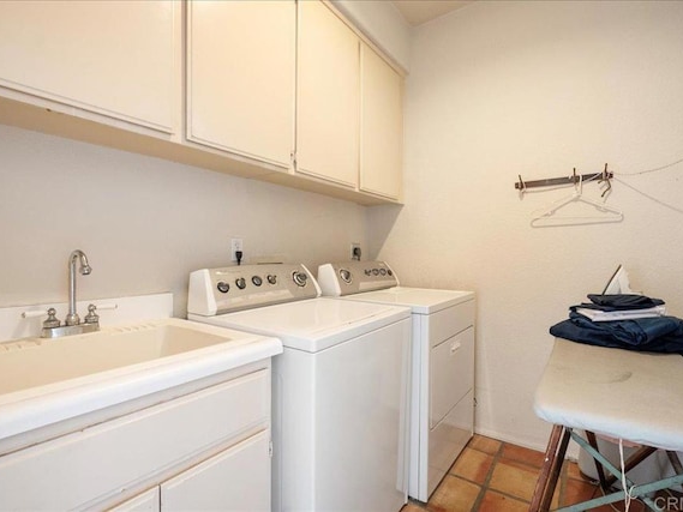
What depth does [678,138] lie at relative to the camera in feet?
5.46

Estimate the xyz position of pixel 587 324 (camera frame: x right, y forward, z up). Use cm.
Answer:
(95, 132, -26)

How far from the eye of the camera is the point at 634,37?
1759 mm

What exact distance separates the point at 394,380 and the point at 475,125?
171cm

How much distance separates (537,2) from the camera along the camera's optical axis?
2.01 metres

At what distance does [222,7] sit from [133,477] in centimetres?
145

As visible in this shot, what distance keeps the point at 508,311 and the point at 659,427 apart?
4.61 feet

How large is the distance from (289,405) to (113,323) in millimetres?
719

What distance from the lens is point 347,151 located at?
187 cm

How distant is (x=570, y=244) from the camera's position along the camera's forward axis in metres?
1.92

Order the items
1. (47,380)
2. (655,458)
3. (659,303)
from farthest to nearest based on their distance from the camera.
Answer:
(655,458) > (659,303) > (47,380)

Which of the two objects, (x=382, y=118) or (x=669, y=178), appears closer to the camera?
(x=669, y=178)

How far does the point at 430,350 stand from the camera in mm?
1553

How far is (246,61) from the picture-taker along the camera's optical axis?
1291 mm

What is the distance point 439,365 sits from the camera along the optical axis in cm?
165

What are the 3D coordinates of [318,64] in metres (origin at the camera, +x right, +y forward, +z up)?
(-0.11, 1.64, 0.94)

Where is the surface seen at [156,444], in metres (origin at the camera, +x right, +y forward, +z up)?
(-0.41, 0.73, -0.42)

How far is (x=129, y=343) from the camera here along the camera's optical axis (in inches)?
44.6

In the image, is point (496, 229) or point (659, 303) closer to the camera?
point (659, 303)

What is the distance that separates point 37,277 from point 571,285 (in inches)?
95.5

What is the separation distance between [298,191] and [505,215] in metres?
1.29

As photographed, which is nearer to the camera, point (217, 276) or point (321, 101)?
point (217, 276)

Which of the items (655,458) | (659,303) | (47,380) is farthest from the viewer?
(655,458)
